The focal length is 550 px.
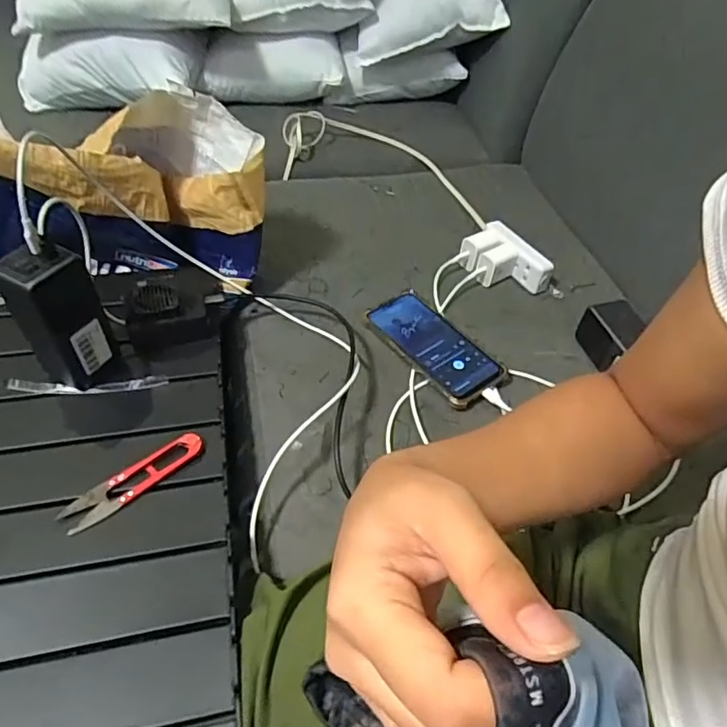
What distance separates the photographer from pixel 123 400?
520mm

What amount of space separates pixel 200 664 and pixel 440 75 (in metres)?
1.023

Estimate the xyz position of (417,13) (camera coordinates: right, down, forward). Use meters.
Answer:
(0.091, -0.588, 0.932)

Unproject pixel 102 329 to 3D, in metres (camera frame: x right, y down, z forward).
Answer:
(-0.240, -0.031, 0.510)

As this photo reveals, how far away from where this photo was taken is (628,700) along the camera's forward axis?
0.262m

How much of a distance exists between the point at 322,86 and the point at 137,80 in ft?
1.021

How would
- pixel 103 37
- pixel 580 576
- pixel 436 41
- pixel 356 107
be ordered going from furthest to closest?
pixel 356 107
pixel 436 41
pixel 103 37
pixel 580 576

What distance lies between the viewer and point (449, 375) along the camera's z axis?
0.594 meters

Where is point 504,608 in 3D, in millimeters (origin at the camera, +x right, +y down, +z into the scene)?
(38, 65, 148)

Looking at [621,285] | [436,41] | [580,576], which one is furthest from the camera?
[436,41]

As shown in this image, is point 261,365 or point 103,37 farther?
point 103,37

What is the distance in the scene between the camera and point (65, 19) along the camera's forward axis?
0.828m

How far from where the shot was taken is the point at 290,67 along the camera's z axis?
3.194ft

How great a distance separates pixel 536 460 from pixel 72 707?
13.08 inches

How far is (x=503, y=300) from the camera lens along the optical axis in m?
0.710

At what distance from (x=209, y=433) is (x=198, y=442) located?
0.055ft

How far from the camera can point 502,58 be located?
0.975m

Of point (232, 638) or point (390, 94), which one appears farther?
point (390, 94)

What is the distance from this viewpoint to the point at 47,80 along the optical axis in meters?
0.916

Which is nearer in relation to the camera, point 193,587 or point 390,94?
point 193,587

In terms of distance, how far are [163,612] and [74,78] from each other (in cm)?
88.7

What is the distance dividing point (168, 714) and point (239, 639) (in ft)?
0.198

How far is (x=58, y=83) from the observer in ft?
3.008
